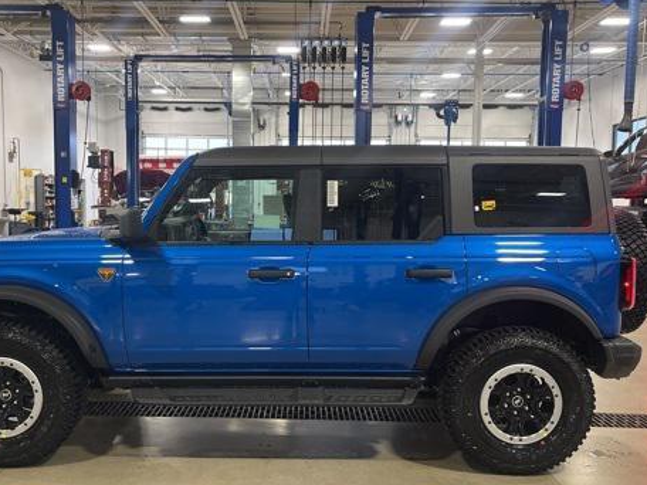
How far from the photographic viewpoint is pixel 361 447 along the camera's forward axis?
12.2 feet

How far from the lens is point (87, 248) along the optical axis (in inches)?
129

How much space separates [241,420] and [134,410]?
739mm

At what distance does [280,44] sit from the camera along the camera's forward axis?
17134mm

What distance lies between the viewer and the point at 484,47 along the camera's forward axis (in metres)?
17.3

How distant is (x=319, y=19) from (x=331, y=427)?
42.1ft

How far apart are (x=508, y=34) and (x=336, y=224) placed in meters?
15.1

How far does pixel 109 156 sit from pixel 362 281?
14962 millimetres

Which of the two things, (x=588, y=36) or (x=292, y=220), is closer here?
(x=292, y=220)

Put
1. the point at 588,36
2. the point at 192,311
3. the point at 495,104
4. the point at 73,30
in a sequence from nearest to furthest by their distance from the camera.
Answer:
the point at 192,311
the point at 73,30
the point at 588,36
the point at 495,104

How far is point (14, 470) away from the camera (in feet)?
10.7

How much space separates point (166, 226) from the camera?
10.8ft

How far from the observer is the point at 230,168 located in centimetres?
341

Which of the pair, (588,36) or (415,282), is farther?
(588,36)

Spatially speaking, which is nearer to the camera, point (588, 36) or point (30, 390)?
point (30, 390)

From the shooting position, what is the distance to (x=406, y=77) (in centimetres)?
2276

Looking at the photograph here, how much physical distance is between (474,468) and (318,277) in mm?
1320

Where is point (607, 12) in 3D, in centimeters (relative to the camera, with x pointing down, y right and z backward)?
(-472, 580, -1397)

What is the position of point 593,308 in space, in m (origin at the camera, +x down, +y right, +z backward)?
(0.33, 1.32, -3.31)

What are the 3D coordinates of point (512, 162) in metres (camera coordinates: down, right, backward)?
(-0.41, 0.96, -3.41)

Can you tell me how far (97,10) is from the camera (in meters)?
14.3

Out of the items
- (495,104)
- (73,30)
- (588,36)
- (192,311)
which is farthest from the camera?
(495,104)

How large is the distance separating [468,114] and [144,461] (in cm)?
2607
